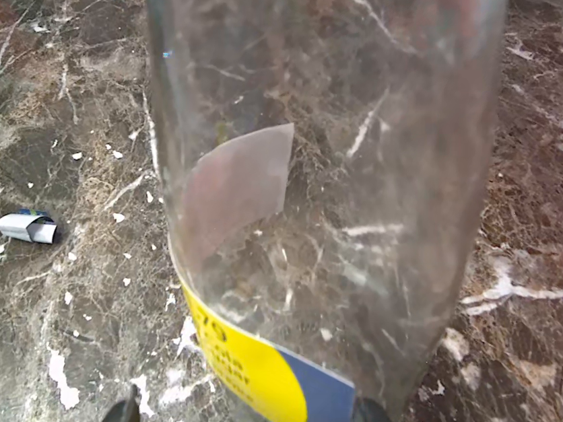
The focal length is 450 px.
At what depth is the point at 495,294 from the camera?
246mm

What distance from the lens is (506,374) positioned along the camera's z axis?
224 mm

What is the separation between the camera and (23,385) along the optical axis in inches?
8.91

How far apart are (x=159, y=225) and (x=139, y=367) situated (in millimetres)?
81

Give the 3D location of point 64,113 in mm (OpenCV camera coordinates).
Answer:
(-175, -73, 343)

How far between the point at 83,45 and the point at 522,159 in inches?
14.50

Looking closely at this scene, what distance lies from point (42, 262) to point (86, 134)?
0.339 feet

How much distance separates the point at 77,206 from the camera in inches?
11.40

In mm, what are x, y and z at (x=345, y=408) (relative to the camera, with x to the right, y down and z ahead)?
(15, 45, 119)

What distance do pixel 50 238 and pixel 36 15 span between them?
28.7 centimetres

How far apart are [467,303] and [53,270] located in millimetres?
230

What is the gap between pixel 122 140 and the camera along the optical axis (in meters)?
0.32

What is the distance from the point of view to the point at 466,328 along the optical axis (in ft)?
0.78

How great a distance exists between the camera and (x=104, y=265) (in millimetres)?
263

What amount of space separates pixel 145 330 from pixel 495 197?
21.1 cm

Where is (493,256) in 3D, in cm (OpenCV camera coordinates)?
(11.2, 2.1, 25.8)

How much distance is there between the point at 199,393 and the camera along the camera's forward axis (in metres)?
0.22

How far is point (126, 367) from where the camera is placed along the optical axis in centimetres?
23.0
